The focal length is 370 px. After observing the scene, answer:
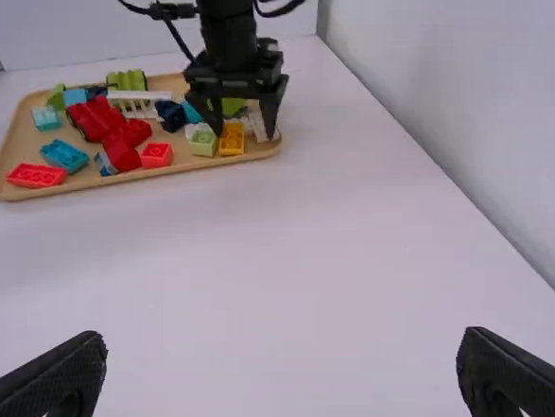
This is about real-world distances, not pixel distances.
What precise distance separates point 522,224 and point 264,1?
1.245ft

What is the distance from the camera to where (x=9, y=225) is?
0.428 m

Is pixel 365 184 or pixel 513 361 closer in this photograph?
pixel 513 361

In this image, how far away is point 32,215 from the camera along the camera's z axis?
440mm

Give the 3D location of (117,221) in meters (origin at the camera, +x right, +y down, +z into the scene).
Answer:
(-0.186, 0.015, 0.433)

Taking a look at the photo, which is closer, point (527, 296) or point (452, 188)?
point (527, 296)

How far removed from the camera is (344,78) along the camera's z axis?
2.260 feet

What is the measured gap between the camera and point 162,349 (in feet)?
1.068

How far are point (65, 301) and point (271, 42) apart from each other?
38.6 centimetres

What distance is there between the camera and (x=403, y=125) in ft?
2.021

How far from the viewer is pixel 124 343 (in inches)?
12.96

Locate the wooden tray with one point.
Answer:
[219, 164]

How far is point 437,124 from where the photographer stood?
1.751ft

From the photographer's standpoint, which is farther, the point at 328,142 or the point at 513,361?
the point at 328,142

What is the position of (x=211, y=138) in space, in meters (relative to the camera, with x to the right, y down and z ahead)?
(-0.090, -0.095, 0.509)

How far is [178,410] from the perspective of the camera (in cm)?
29.0

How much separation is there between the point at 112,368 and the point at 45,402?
0.911ft

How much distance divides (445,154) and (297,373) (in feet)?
1.245
